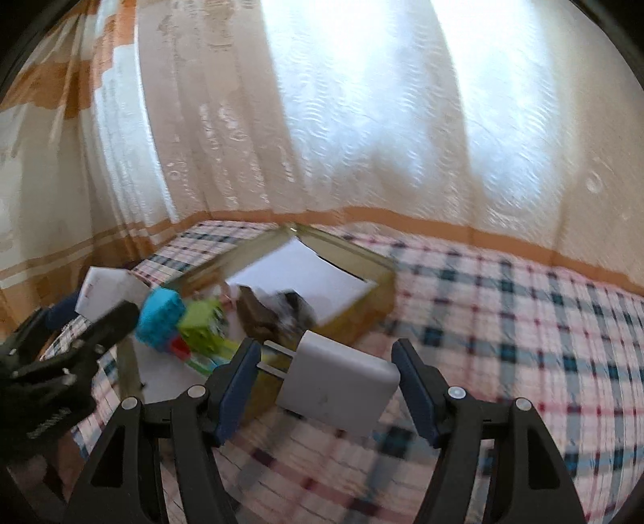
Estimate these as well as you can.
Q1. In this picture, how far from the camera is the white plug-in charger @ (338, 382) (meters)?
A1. 0.096 meters.

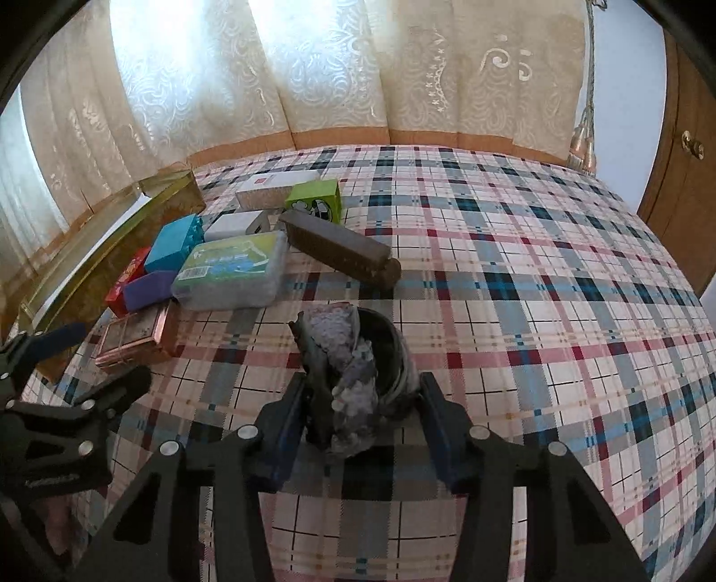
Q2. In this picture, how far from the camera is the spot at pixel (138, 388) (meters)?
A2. 0.104 meters.

